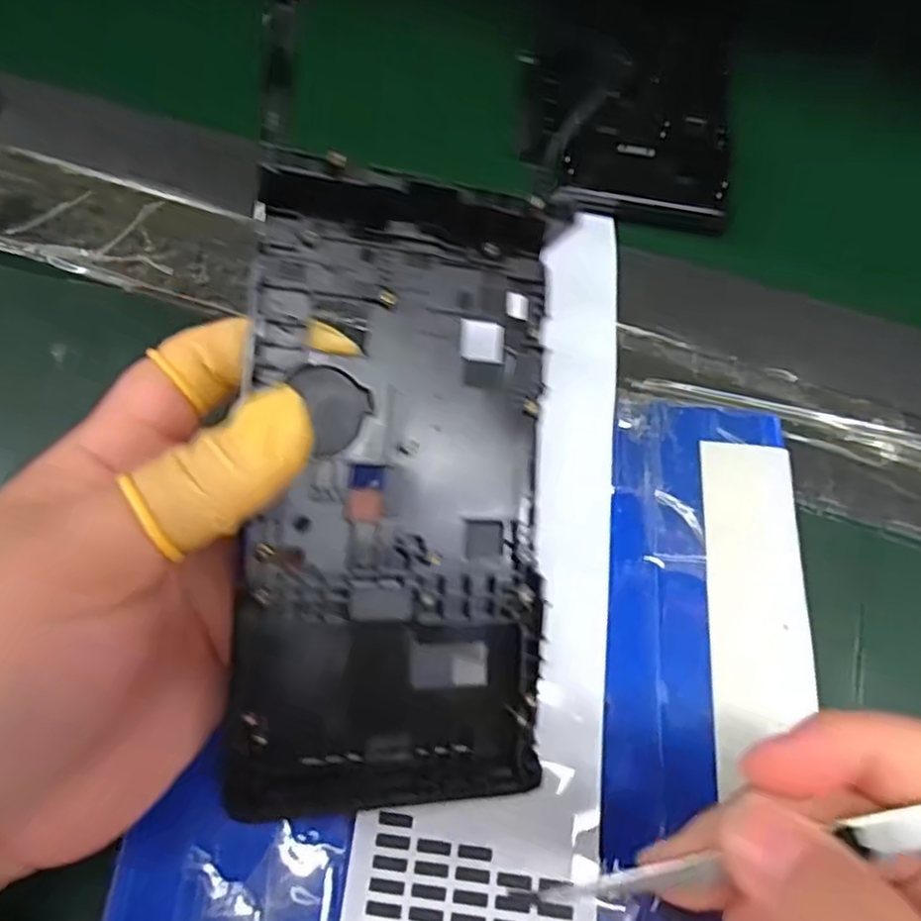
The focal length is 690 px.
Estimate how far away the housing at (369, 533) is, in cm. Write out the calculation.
Edges: (389, 171), (381, 806)
Physical span ≈ 15.7 cm
Span in pixels = sqrt((389 - 381)^2 + (806 - 171)^2) = 635 px
Depth = focal length * physical span / span in pixels = 690 * 15.7 / 635 = 17.1 cm
